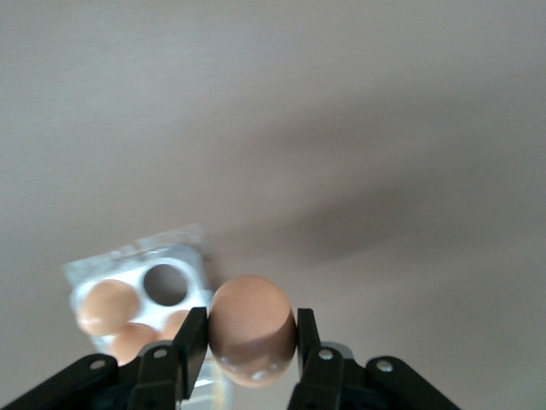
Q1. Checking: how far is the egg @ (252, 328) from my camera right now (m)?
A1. About 0.140 metres from the camera.

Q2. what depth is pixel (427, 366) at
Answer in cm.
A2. Roughly 33.4 centimetres from the viewpoint.

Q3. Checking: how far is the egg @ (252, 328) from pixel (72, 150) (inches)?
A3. Approximately 8.5 inches.

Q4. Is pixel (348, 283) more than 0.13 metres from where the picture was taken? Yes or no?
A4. yes

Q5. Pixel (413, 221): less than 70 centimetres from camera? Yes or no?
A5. yes

